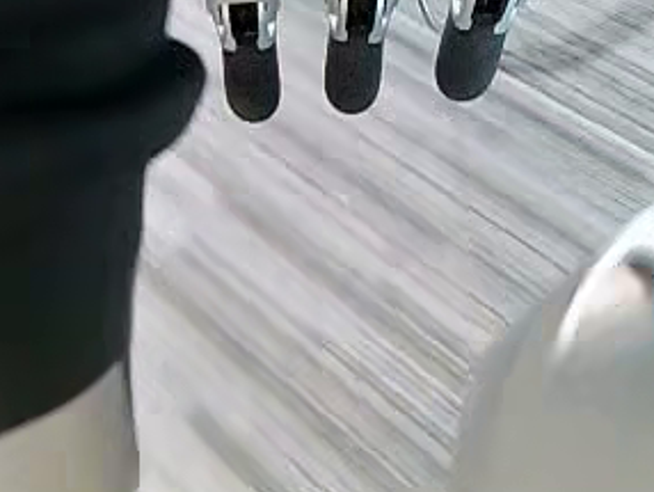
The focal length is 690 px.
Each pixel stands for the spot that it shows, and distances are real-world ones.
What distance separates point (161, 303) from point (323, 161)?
198 millimetres

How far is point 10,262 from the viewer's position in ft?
0.169

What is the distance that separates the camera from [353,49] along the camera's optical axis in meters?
0.189

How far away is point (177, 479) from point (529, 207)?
37.4 cm

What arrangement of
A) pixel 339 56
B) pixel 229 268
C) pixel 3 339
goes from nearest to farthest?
1. pixel 3 339
2. pixel 339 56
3. pixel 229 268

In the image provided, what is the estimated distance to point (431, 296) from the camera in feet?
1.879

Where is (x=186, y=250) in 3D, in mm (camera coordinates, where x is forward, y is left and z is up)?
(640, 130, -4)

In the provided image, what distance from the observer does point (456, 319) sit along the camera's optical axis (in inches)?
22.24

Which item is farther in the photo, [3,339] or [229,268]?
[229,268]

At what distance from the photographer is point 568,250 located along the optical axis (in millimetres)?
548

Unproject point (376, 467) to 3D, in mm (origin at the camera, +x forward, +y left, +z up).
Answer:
(566, -39, -174)

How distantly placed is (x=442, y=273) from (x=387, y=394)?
0.351ft

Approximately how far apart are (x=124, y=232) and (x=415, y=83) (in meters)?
0.568

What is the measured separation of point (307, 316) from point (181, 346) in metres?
0.121

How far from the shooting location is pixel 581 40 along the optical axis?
0.568 m

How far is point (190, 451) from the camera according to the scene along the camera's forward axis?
610 millimetres

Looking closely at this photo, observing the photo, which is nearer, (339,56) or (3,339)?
(3,339)

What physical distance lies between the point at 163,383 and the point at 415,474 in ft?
0.759

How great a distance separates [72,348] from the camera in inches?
2.29

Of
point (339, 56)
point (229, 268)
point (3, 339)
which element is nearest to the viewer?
point (3, 339)

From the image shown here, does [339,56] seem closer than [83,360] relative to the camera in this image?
No

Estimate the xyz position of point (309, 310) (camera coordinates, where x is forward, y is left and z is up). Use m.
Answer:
(0.599, 0.014, -0.054)

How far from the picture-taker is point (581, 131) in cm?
55.8
